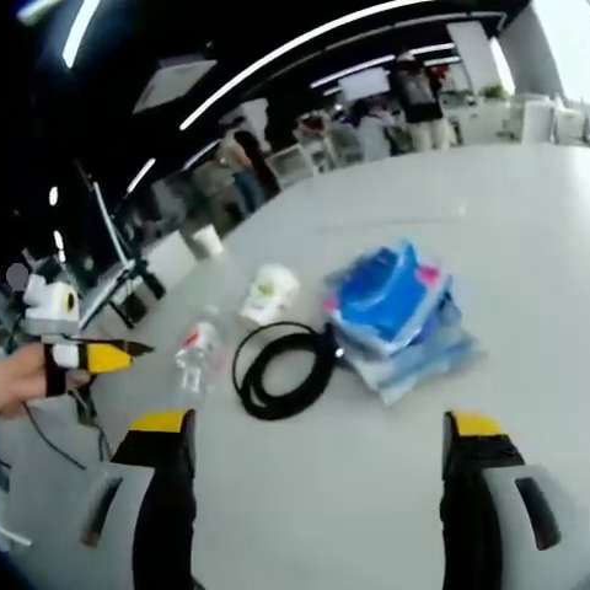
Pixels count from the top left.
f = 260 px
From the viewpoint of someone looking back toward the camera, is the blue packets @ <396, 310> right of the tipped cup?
no
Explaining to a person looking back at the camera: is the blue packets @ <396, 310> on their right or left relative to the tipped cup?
left
